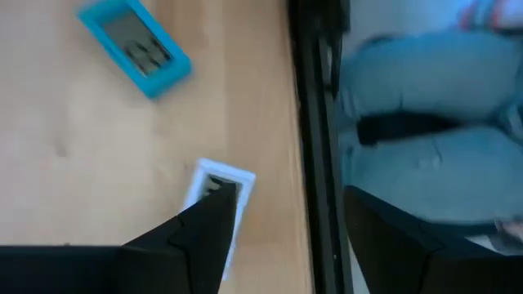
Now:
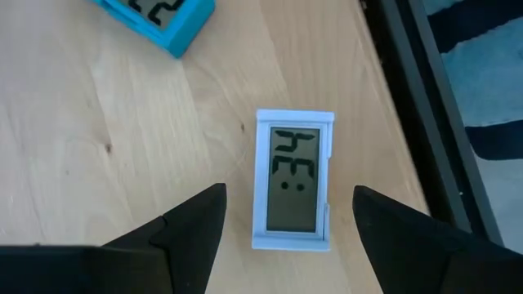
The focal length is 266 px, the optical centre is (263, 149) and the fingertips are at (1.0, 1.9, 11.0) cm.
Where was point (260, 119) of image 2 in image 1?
[201, 165]
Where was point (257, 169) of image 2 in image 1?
[187, 201]
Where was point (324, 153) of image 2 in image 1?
[241, 201]
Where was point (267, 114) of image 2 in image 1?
[207, 163]
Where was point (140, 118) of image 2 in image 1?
[102, 137]
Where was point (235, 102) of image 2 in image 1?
[186, 146]
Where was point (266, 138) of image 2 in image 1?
[201, 180]
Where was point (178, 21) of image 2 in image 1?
[159, 75]
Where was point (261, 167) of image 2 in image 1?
[191, 200]
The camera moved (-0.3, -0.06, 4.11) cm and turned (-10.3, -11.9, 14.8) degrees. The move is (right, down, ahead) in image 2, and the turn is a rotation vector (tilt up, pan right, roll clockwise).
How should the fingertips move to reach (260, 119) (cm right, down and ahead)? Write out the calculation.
Match in image 1: (201, 165)
Lens distortion: small
Without the rotation = (201, 165) rotated by (10.3, 11.9, -14.8) degrees = (257, 126)
Disparity in y = 126 − 119 = 7 px, too small to triangulate
Depth by eye ≈ 11.8 cm
Right of the camera = (x − centre x) × depth / focal length = (260 − 263) × 11.8 / 266 = -0.1 cm
Down from the camera = (y − centre y) × depth / focal length = (119 − 149) × 11.8 / 266 = -1.3 cm
From the fingertips = (right, down, depth) − fingertips = (-0.1, -1.3, 11.8) − (1.0, 1.9, 11.0) = (-1.1, -3.2, 0.8) cm
If I closed now, would that point be between the fingertips? no
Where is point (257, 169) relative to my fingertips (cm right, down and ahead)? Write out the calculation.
Match in image 1: (187, 201)
Lens distortion: small
Without the rotation = (187, 201) rotated by (10.3, 11.9, -14.8) degrees = (254, 162)
Disparity in y = 162 − 169 = -7 px, too small to triangulate
Depth by eye ≈ 11.9 cm
Right of the camera = (x − centre x) × depth / focal length = (257 − 263) × 11.9 / 266 = -0.3 cm
Down from the camera = (y − centre y) × depth / focal length = (169 − 149) × 11.9 / 266 = 0.9 cm
From the fingertips = (right, down, depth) − fingertips = (-0.3, 0.9, 11.9) − (1.0, 1.9, 11.0) = (-1.3, -1.0, 0.9) cm
If I closed now, would that point be between the fingertips? maybe
